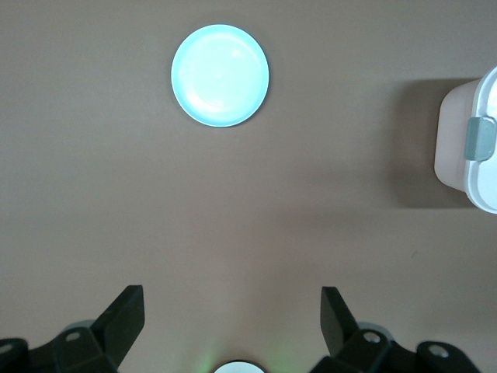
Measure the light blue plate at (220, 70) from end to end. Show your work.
Physical size ≈ 18.6 cm
Endpoints: (220, 25), (220, 127)
Size in pixels = 127 − 25 = 102 px
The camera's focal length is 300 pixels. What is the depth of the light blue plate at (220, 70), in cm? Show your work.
Depth = focal length × physical size / size in pixels = 300 × 18.6 / 102 = 54.7 cm
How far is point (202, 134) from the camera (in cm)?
60.4
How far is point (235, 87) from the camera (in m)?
0.580
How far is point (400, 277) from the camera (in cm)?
65.5
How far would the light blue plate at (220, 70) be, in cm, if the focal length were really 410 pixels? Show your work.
Depth = focal length × physical size / size in pixels = 410 × 18.6 / 102 = 74.8 cm
